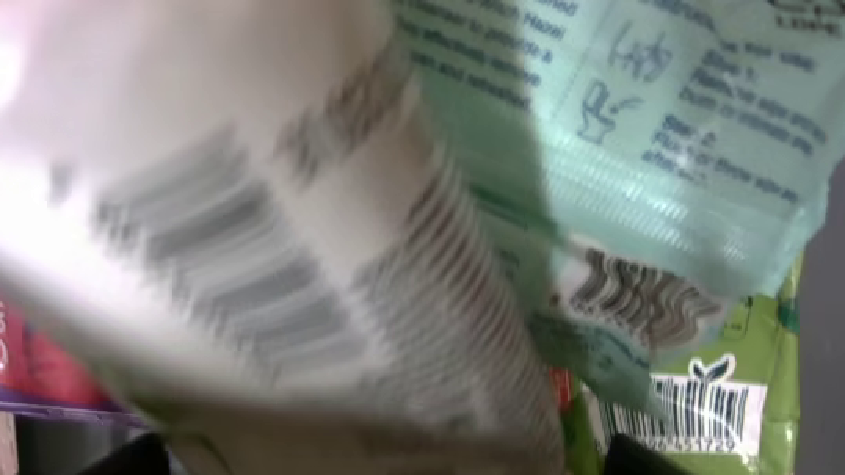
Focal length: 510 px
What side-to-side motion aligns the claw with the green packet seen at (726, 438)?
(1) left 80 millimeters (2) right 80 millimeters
(2) right 80 millimeters

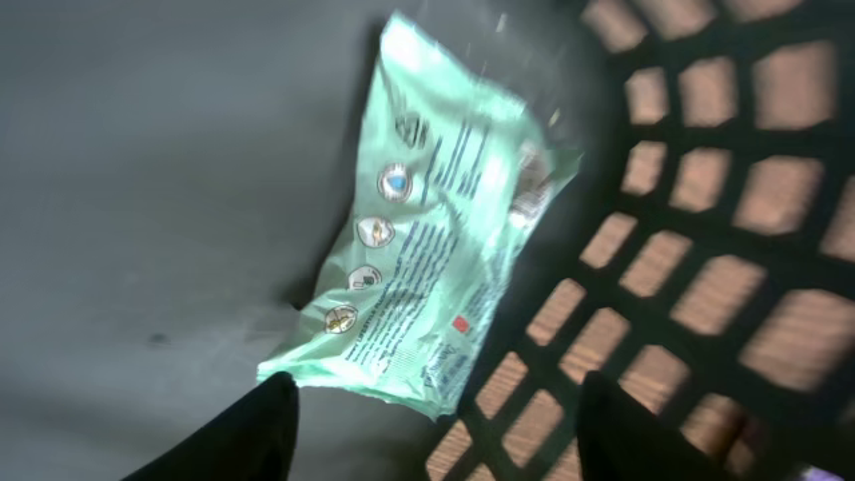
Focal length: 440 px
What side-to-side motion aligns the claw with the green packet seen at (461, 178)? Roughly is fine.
right 11 millimeters

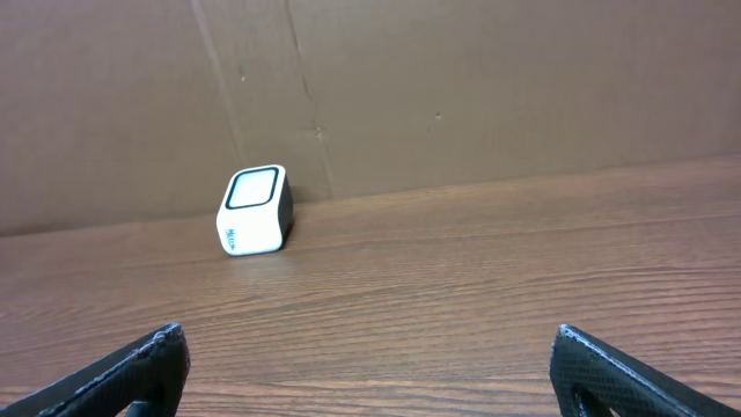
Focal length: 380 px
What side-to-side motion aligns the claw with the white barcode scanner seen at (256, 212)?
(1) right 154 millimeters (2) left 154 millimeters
(2) left 154 millimeters

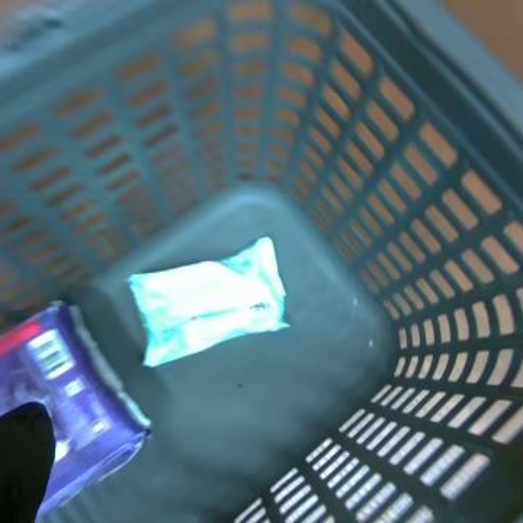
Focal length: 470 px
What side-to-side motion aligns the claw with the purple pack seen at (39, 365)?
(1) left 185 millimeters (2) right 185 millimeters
(1) left 185 millimeters

